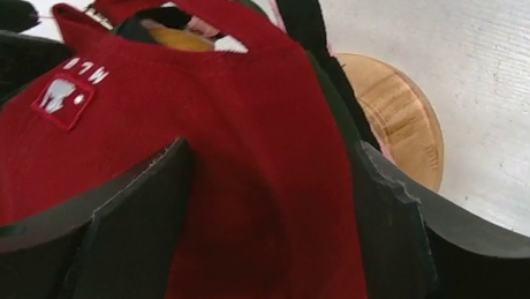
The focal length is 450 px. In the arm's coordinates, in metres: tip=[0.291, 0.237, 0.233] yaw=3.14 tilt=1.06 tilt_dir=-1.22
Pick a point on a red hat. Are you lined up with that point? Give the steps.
Red hat: at (266, 293)
Going straight down, the gripper lands at: (269, 151)
Error right in the picture ≈ -0.002 m
Error up in the picture ≈ -0.047 m
Picture right, in the arm's axes = (cos(yaw), sin(yaw)) = (cos(3.14), sin(3.14)) = (-1.000, 0.002)
Picture up, in the arm's axes = (-sin(yaw), cos(yaw)) = (-0.002, -1.000)
Move = error right × picture right + error up × picture up = -0.002 × (-1.000, 0.002) + (-0.047) × (-0.002, -1.000) = (0.002, 0.047) m
Goal = tip + move = (0.291, 0.237) + (0.002, 0.047) = (0.293, 0.284) m
Distance to move = √(0.002² + 0.047²) = 0.047 m
Lined up (within 0.02 m)? 0.047 ≥ 0.02, so no
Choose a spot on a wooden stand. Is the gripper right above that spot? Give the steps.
Wooden stand: at (399, 112)
Going straight down, the gripper lands at: (269, 151)
Error right in the picture ≈ -0.016 m, ignoring height (the point only appears right of the landing spot because of the viewpoint)
Error up in the picture ≈ 0.023 m
Picture right, in the arm's axes = (cos(yaw), sin(yaw)) = (cos(3.14), sin(3.14)) = (-1.000, 0.002)
Picture up, in the arm's axes = (-sin(yaw), cos(yaw)) = (-0.002, -1.000)
Move = error right × picture right + error up × picture up = -0.016 × (-1.000, 0.002) + 0.023 × (-0.002, -1.000) = (0.016, -0.023) m
Goal = tip + move = (0.291, 0.237) + (0.016, -0.023) = (0.307, 0.214) m
Distance to move = √(0.016² + (-0.023)²) = 0.028 m
Lined up (within 0.02 m)? 0.028 ≥ 0.02, so no
